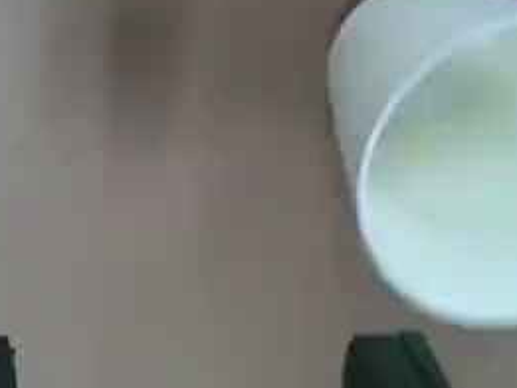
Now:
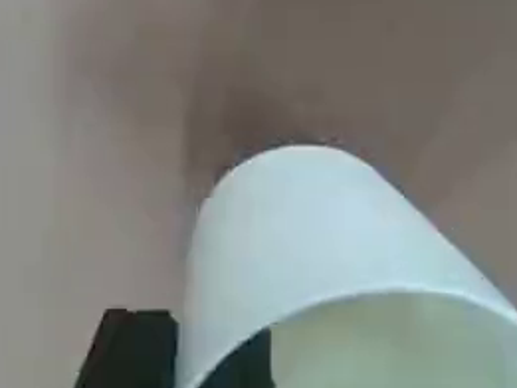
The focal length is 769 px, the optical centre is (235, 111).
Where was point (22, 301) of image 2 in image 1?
[126, 201]
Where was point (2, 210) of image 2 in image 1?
[112, 113]
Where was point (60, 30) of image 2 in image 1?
out of view
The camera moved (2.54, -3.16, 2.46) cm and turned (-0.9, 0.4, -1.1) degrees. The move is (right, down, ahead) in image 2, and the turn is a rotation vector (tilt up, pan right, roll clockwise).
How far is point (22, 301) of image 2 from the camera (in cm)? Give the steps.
Same point in image 1: (126, 201)
Lens distortion: small
Without the rotation = (126, 201) rotated by (0.9, -0.4, 1.1) degrees = (119, 187)
Disparity in y = 187 - 301 = -114 px
Pixels from centre = 187 - 111 = 76 px
Depth = (focal length * move down - pixels from centre * move ahead) / disparity = (769 * (-3.16) - 76 * 2.46) / (-114) = (-2430.04 - 186.96) / (-114) = -2617 / (-114) = 23.0 cm
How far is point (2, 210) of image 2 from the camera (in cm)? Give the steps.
Same point in image 1: (112, 113)
Lens distortion: small
Without the rotation = (112, 113) rotated by (0.9, -0.4, 1.1) degrees = (107, 98)
Disparity in y = 98 - 210 = -112 px
Pixels from centre = 98 - 111 = -13 px
Depth = (focal length * move down - pixels from centre * move ahead) / disparity = (769 * (-3.16) - (-13) * 2.46) / (-112) = (-2430.04 - (-31.98)) / (-112) = -2398.06 / (-112) = 21.4 cm
